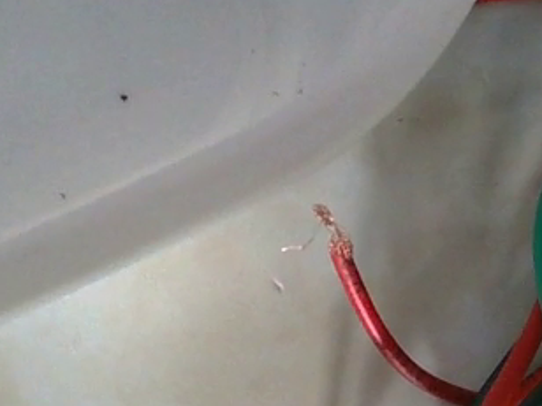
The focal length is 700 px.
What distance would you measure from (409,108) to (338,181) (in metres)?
0.020

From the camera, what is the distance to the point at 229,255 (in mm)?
123

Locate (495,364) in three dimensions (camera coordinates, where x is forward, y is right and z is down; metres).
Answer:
(0.122, 0.041, 0.029)

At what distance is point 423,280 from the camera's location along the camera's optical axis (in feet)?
0.411

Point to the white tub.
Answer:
(6, 81)

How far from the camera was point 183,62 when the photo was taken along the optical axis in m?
0.131

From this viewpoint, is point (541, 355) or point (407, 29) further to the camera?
point (541, 355)

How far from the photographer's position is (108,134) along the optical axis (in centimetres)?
12.6

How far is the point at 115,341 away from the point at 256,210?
0.111 ft

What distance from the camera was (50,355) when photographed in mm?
116

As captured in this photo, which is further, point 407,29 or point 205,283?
point 205,283

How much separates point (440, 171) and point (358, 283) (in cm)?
2.7

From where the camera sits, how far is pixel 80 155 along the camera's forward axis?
0.125 metres

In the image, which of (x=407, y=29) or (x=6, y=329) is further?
(x=6, y=329)

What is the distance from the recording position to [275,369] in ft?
0.389

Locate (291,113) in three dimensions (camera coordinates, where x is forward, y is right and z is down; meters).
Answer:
(0.131, 0.004, -0.016)

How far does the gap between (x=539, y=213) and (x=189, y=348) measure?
0.218 feet

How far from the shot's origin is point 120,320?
0.389ft
